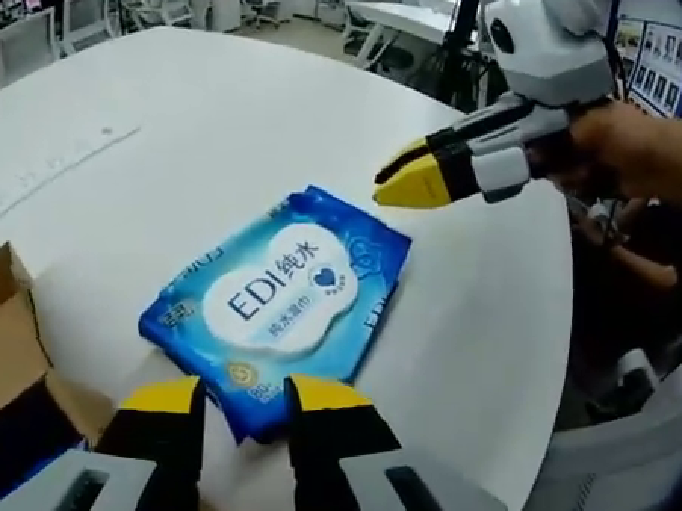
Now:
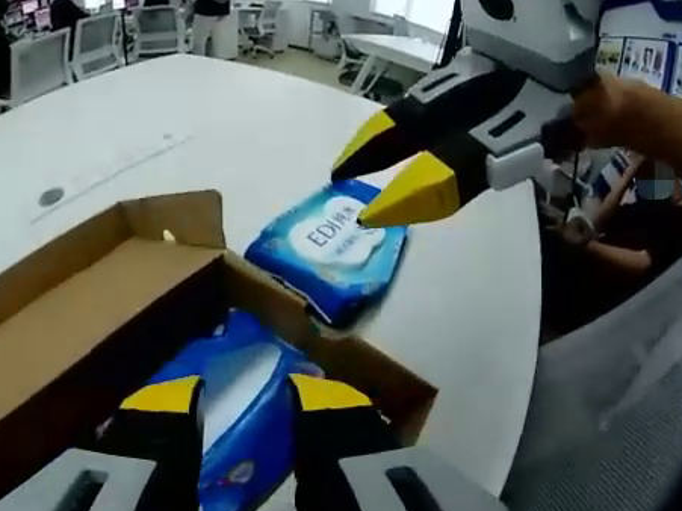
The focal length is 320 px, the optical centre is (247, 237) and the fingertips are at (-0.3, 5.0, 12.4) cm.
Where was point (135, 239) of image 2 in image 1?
[13, 300]
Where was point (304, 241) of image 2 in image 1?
[223, 310]
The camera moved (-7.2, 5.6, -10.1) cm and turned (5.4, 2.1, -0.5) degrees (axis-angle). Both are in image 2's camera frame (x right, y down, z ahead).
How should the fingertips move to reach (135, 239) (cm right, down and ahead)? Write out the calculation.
Same point in image 1: (13, 300)
Lens distortion: too large to triangulate
Depth by eye ≈ 30.0 cm
Right of the camera ≈ -11.0 cm
Down from the camera ≈ 0.3 cm
Offset = (right, down, depth) - fingertips = (-11.0, 0.3, 30.0) - (-0.3, 5.0, 12.4) = (-10.7, -4.7, 17.6) cm
Between the fingers? no
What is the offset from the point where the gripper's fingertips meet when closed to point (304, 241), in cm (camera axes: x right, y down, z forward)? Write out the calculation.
Same point in image 1: (223, 310)
Lens distortion: small
Corrected for the turn = (223, 310) rotated by (-5.4, -2.1, 0.5) degrees = (210, 343)
Parallax in y = 343 - 241 = 102 px
Pixels from centre = 343 - 237 = 106 px
Depth = (focal length · move down - pixels from centre · move ahead) / parallax = (320 · 5.6 - 106 · (-10.1)) / 102 = (1792 - (-1070.6)) / 102 = 2862.6 / 102 = 28.1 cm
Right of the camera = (x - centre x) · depth / focal length = (304 - 247) · 28.1 / 320 = 5.0 cm
Down from the camera = (y - centre y) · depth / focal length = (241 - 237) · 28.1 / 320 = 0.4 cm
Offset = (right, down, depth) - fingertips = (5.0, 0.4, 28.1) - (-0.3, 5.0, 12.4) = (5.3, -4.6, 15.7) cm
Between the fingers? no
